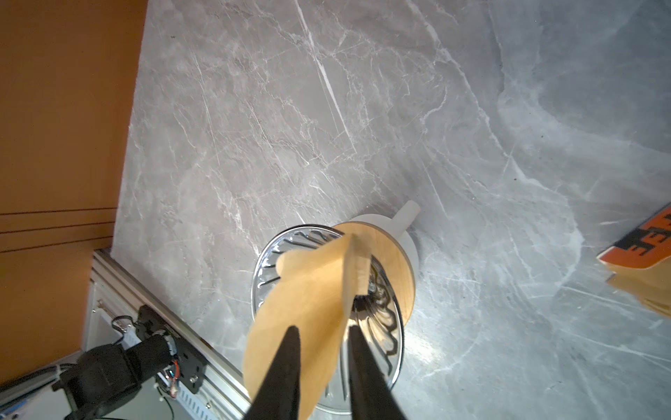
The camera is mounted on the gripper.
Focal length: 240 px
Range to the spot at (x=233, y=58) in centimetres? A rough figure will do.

37 cm

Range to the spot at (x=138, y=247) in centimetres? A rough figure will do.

50 cm

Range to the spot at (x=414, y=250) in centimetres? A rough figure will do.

27 cm

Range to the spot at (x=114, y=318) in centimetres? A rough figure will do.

54 cm

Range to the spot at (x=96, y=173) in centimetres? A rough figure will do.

51 cm

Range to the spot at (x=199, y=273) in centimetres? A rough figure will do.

43 cm

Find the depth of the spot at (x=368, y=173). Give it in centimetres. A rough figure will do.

29 cm

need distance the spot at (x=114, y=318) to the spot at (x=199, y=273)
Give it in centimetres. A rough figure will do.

31 cm

